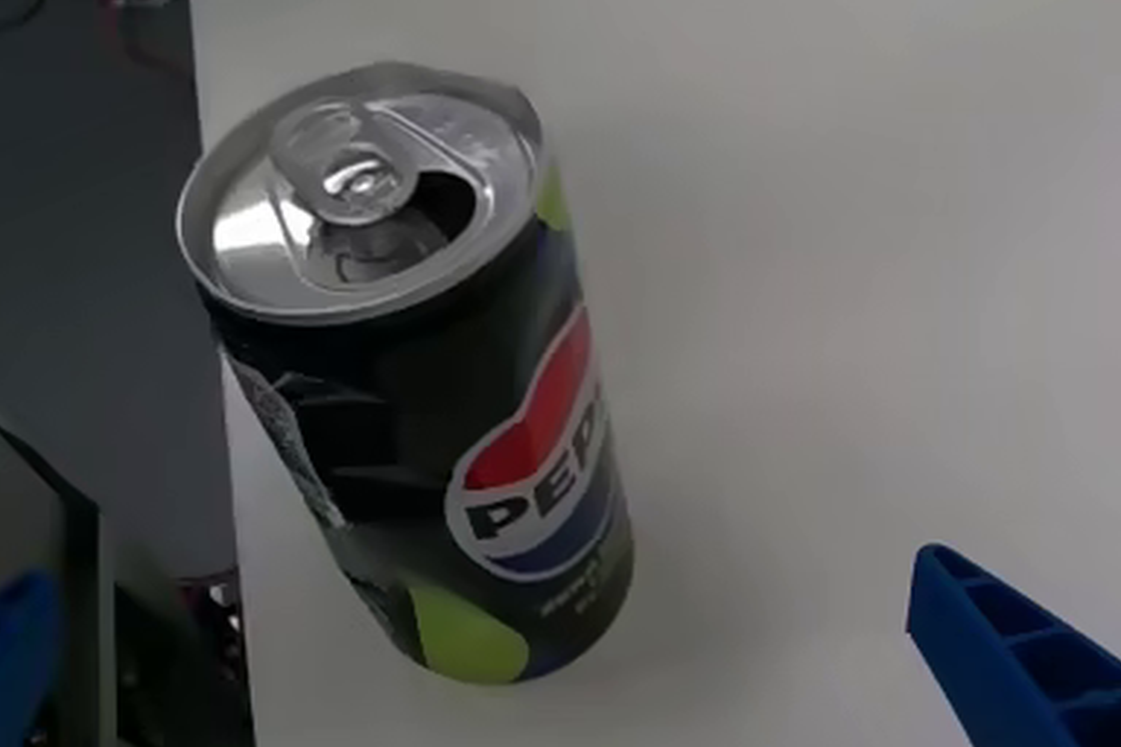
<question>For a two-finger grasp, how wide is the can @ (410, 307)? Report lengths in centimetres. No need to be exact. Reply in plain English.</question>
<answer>The can @ (410, 307): about 5 cm.</answer>
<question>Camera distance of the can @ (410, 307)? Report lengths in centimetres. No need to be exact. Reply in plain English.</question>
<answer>It's about 14 cm away.</answer>
